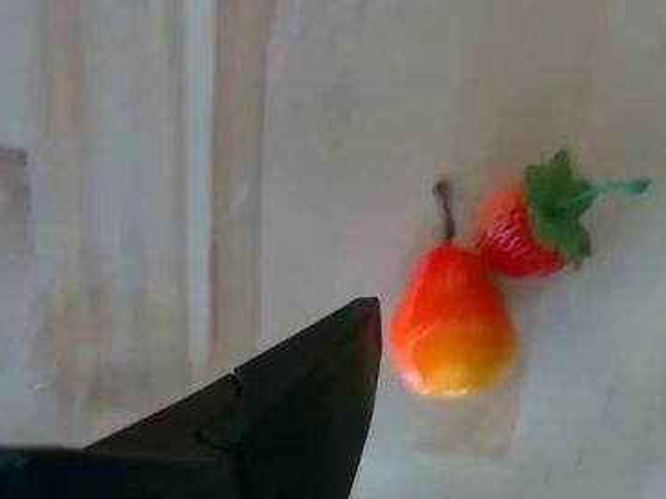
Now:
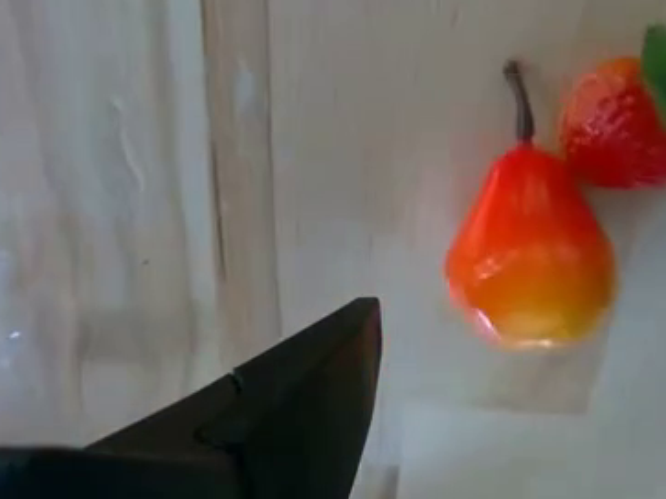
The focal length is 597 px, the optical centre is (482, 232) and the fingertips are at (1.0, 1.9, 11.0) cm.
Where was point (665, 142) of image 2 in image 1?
[540, 247]
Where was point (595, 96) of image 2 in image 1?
[495, 211]
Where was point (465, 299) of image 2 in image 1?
[401, 360]
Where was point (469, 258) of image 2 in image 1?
[404, 327]
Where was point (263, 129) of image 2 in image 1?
[252, 225]
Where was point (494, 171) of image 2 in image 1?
[424, 261]
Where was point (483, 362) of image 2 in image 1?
[419, 413]
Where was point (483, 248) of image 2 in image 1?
[415, 319]
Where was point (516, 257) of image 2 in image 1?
[440, 326]
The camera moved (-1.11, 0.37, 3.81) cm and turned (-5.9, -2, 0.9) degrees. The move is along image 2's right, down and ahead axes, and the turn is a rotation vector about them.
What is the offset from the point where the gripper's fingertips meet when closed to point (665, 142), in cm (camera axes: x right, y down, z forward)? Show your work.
In image 1: (540, 247)
Lens distortion: small
With the camera's turn undone = (540, 247) rotated by (5.9, 2, -0.9) degrees = (561, 184)
Disparity in x = 561 - 665 = -104 px
Pixels from centre = 561 - 482 = 79 px
Depth = (focal length * move right - pixels from centre * move ahead) / disparity = (597 * (-1.11) - 79 * 3.81) / (-104) = (-662.67 - 300.99) / (-104) = -963.66 / (-104) = 9.3 cm
Right of the camera = (x - centre x) * depth / focal length = (665 - 482) * 9.3 / 597 = 2.9 cm
Down from the camera = (y - centre y) * depth / focal length = (142 - 232) * 9.3 / 597 = -1.4 cm
From the fingertips = (right, down, depth) - fingertips = (2.9, -1.4, 9.3) - (1.0, 1.9, 11.0) = (1.9, -3.3, -1.7) cm
Between the fingers? no
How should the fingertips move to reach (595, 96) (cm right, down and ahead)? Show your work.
In image 1: (495, 211)
Lens distortion: small
With the camera's turn undone = (495, 211) rotated by (5.9, 2, -0.9) degrees = (515, 149)
Disparity in x = 515 - 595 = -80 px
Pixels from centre = 515 - 482 = 33 px
Depth = (focal length * move right - pixels from centre * move ahead) / disparity = (597 * (-1.11) - 33 * 3.81) / (-80) = (-662.67 - 125.73) / (-80) = -788.4 / (-80) = 9.9 cm
Right of the camera = (x - centre x) * depth / focal length = (595 - 482) * 9.9 / 597 = 1.9 cm
Down from the camera = (y - centre y) * depth / focal length = (96 - 232) * 9.9 / 597 = -2.3 cm
From the fingertips = (right, down, depth) - fingertips = (1.9, -2.3, 9.9) - (1.0, 1.9, 11.0) = (0.9, -4.2, -1.1) cm
Between the fingers? no
